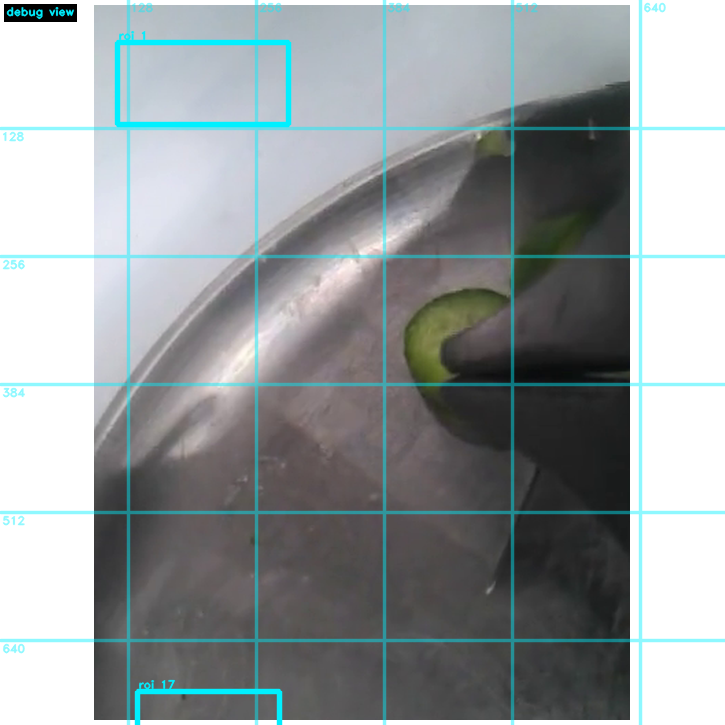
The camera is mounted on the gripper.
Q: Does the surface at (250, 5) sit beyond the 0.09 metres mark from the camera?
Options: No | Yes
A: Yes
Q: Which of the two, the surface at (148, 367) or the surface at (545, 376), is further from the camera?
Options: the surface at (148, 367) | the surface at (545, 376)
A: the surface at (148, 367)
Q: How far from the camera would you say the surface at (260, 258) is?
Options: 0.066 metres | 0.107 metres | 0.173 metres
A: 0.173 metres
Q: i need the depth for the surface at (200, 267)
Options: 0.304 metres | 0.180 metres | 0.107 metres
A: 0.180 metres
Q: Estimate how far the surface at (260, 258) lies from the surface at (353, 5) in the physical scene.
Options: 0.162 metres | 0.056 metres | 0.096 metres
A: 0.096 metres
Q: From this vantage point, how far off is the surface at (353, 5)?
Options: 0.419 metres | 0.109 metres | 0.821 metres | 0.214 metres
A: 0.214 metres
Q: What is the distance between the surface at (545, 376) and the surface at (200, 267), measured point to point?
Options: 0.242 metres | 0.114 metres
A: 0.114 metres
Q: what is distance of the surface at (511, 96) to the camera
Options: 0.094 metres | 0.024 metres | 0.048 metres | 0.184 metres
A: 0.184 metres
